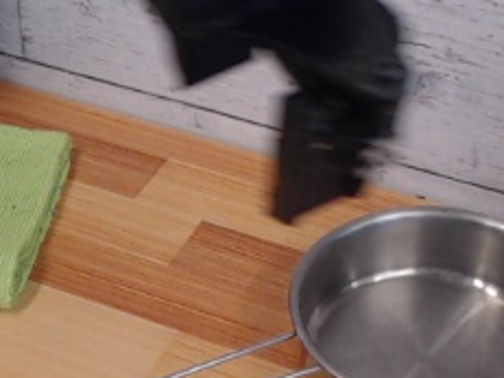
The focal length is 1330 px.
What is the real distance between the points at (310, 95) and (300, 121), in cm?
0.7
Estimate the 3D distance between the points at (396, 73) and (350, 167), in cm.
5.4
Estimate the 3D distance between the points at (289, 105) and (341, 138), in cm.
1.5
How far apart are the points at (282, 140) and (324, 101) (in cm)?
2.0
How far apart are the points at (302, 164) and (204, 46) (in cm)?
6.9
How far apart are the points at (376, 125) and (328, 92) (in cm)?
1.4
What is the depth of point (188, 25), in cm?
30.4
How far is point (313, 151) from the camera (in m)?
0.32
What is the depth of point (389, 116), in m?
0.32
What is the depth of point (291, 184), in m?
0.34
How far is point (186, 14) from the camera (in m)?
0.30
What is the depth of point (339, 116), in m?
0.31
